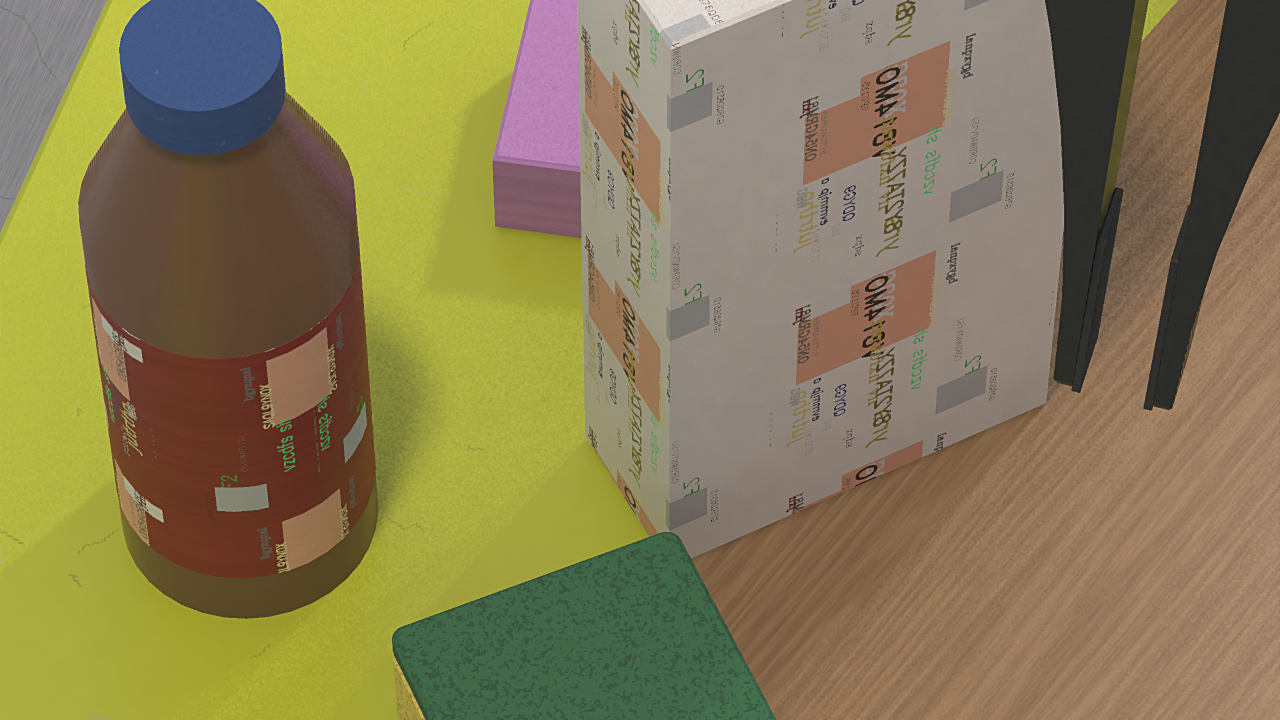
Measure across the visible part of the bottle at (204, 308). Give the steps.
True span ≈ 5.2 cm
Opposite edges: (92, 318), (362, 295)
Apparent span = √((362 − 92)² + (318 − 295)²) = 271 px
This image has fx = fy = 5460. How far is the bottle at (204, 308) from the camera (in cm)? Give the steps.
Distance from the camera = focal length × true span ÷ apparent span = 5460 × 5.2 ÷ 271 = 104.8 cm
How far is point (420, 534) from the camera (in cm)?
112.4
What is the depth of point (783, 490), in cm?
111.6
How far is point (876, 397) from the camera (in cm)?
110.7
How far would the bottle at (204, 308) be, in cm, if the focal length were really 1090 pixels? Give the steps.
Distance from the camera = focal length × true span ÷ apparent span = 1090 × 5.2 ÷ 271 = 20.9 cm
